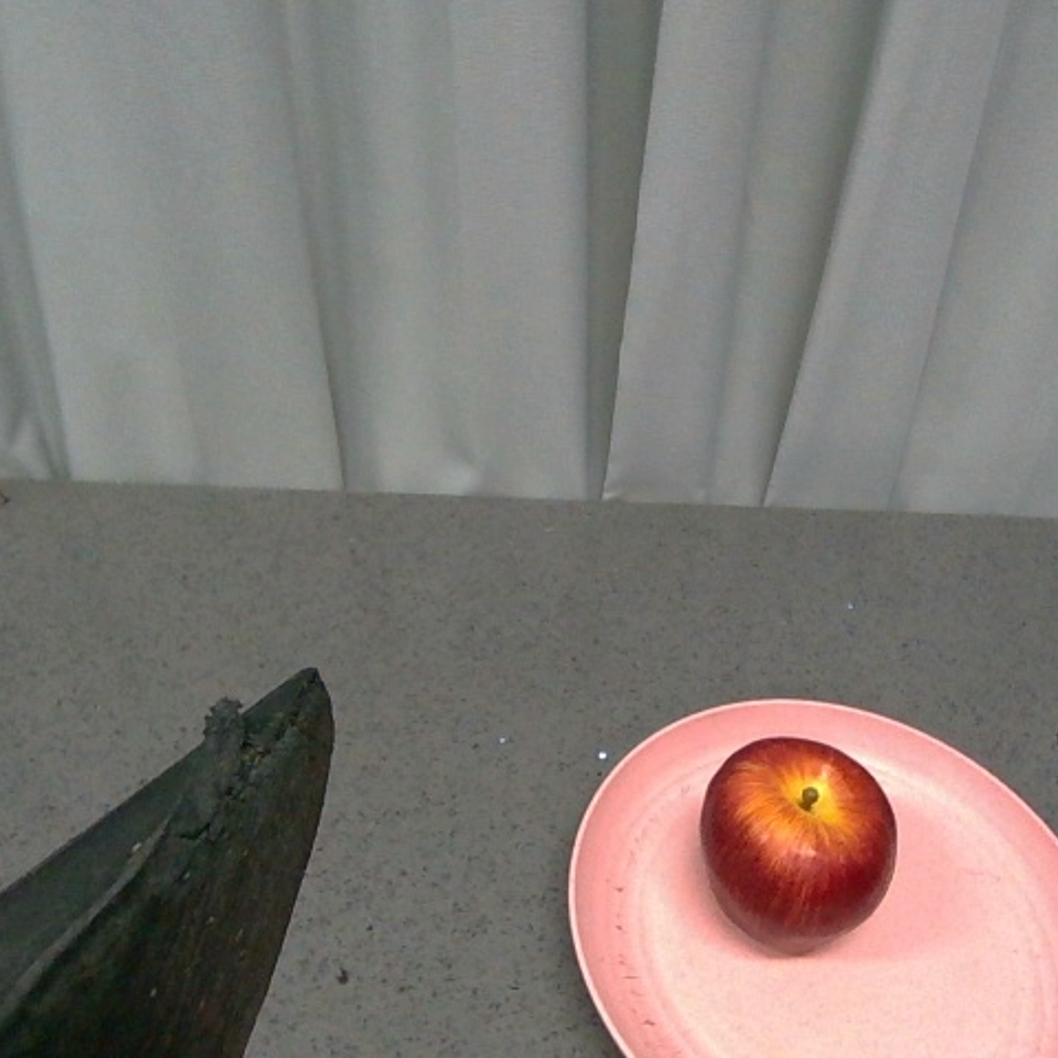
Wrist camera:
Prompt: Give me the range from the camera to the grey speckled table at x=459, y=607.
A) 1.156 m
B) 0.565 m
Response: B) 0.565 m

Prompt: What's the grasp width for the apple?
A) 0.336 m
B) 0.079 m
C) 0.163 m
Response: B) 0.079 m

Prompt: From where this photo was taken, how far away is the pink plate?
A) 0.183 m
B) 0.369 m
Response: B) 0.369 m

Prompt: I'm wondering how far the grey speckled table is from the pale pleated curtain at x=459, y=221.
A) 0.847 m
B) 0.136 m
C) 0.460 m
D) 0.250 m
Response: D) 0.250 m

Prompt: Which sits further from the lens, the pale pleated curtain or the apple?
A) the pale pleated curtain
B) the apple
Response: A) the pale pleated curtain

